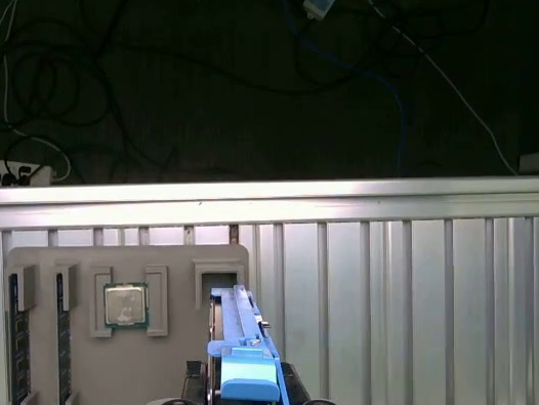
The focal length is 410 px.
[request] A bar sliding in from the left side of the image would reach which one last, the square processor chip at (126,305) or the disk?
[reply] the disk
[request] Splitting the image with a vertical line between the disk and the square processor chip at (126,305), is the disk in the left or right part?
[reply] right
